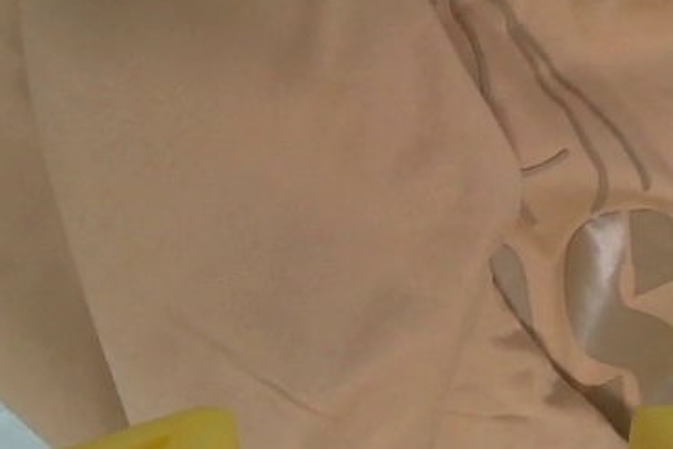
How far are you from the tan cloth at pixel [354, 88]? Measure from the fingertips. Answer in a sentence. I'd put it at 0.090 m.
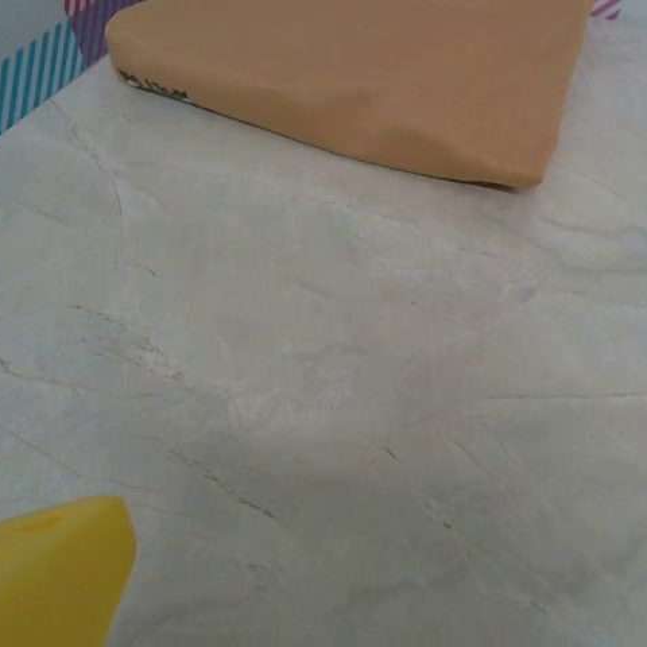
How far are you from the tan cloth at pixel [444, 88]? Measure from the fingertips. Answer in a sentence. I'd put it at 0.226 m.
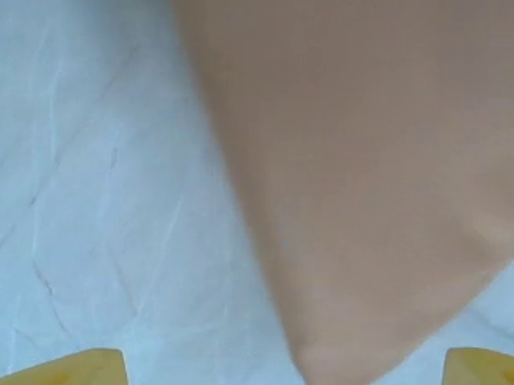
How far are you from the tan cloth at pixel [481, 2]? Measure from the fingertips. Answer in a sentence. I'd put it at 0.118 m.
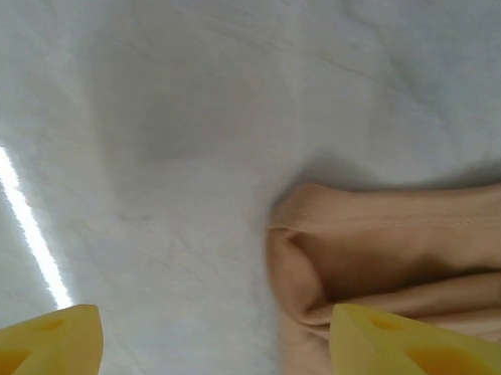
How far are you from the tan cloth at pixel [450, 259]? Measure from the fingertips. Answer in a sentence. I'd put it at 0.096 m.
